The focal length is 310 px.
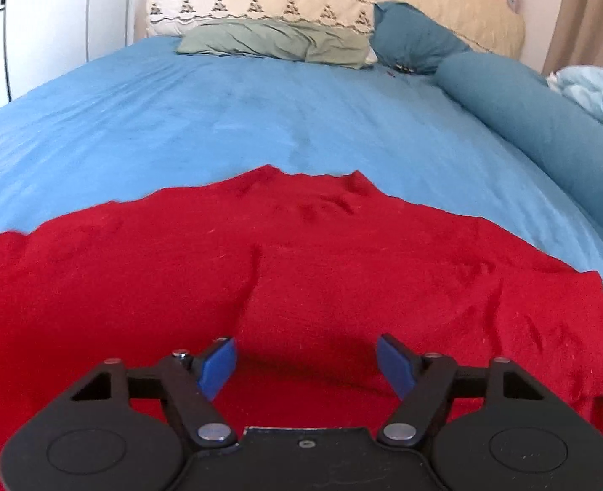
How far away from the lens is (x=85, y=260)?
0.17 metres

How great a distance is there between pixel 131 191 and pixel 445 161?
379 mm

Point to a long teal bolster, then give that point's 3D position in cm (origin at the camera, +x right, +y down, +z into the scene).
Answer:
(541, 120), at (46.8, -25.8, 44.6)

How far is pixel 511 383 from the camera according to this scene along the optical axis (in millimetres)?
74

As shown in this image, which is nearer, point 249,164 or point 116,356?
point 116,356

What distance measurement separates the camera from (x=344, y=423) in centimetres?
12.2

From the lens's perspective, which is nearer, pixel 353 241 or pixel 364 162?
pixel 353 241

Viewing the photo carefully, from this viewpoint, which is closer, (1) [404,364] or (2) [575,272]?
(1) [404,364]

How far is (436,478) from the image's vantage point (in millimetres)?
41

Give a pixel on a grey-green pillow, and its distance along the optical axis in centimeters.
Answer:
(277, 43), 82.8 centimeters

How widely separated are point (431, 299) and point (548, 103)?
589mm

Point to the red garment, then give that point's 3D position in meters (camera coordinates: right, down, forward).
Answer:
(293, 272), at (-0.005, 0.016, 0.183)

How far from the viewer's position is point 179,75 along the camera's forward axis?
0.57 meters

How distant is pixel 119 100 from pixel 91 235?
0.37m

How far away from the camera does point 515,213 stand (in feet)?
1.03

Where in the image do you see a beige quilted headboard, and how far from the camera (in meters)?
(436, 15), 0.984 meters

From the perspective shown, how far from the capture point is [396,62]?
1.00 metres

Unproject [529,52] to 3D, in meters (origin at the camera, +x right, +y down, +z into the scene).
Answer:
(1.088, -0.968, 0.992)

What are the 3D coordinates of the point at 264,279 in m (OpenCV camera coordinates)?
(-0.021, 0.019, 0.176)

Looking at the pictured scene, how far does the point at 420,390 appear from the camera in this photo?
7.3 centimetres

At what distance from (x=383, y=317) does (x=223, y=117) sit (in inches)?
13.36

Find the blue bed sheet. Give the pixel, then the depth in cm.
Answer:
[267,117], 40.5 cm
